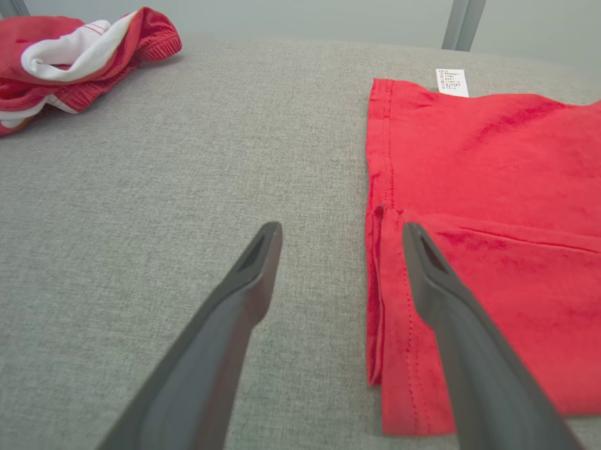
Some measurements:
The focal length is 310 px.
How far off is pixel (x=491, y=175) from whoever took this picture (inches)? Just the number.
7.1
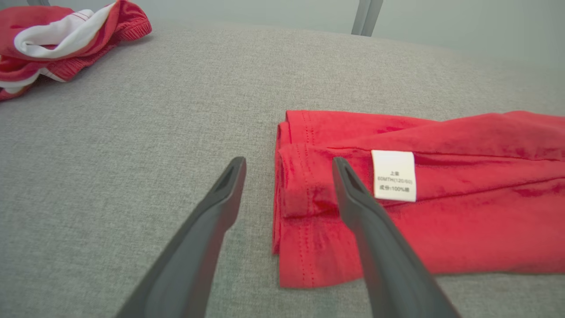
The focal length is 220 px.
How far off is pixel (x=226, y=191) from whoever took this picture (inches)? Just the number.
3.3
